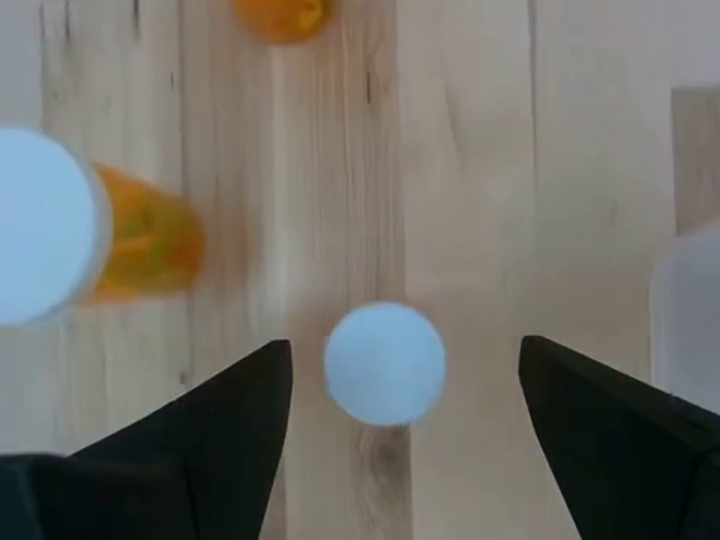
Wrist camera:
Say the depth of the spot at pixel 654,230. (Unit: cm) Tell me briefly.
15 cm, roughly.
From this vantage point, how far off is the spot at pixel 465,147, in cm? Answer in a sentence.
Its depth is about 16 cm.
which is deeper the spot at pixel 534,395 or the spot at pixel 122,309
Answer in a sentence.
The spot at pixel 122,309 is farther.
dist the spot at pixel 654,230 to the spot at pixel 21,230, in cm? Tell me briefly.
~17 cm
